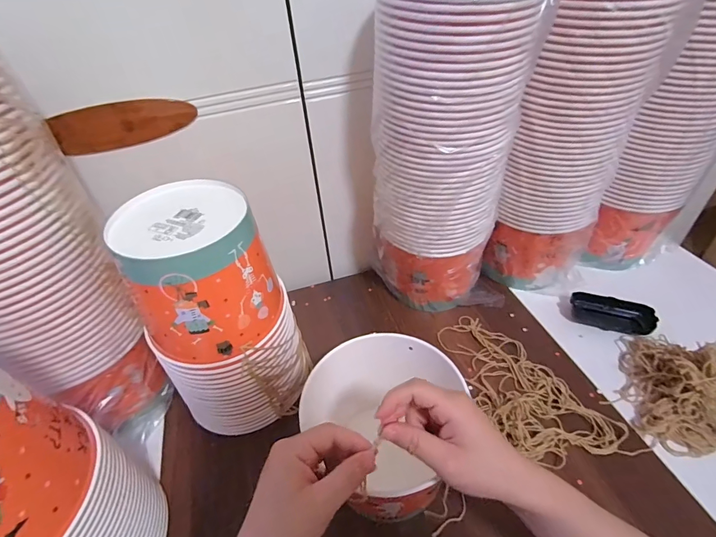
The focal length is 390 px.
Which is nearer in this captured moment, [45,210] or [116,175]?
[45,210]

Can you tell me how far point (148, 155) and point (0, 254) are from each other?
339 millimetres

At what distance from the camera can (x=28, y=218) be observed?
33.7cm

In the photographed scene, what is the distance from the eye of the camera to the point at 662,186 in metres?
0.553

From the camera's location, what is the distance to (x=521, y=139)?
0.488 meters

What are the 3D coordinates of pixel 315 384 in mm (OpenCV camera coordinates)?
(-44, 120, 399)

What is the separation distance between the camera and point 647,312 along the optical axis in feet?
1.888

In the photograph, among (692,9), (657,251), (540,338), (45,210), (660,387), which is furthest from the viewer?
(657,251)

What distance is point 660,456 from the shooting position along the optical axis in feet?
1.498

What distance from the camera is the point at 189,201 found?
402 mm

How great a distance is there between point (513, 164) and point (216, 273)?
1.305 ft

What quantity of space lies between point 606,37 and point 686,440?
46.2 centimetres

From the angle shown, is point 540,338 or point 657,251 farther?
point 657,251

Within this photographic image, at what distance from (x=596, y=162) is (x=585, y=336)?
259 mm

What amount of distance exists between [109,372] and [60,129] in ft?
0.918

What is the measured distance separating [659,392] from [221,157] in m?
0.734

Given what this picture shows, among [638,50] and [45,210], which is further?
[638,50]

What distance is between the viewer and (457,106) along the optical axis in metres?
0.390

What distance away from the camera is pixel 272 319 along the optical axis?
1.425 ft

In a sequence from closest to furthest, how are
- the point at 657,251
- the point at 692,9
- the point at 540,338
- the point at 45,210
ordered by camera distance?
the point at 45,210 < the point at 692,9 < the point at 540,338 < the point at 657,251

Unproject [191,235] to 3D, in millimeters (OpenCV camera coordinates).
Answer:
(-157, -31, 364)

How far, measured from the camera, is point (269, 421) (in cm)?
50.6

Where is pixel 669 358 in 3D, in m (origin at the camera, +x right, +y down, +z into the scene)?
(0.402, 0.116, 0.499)
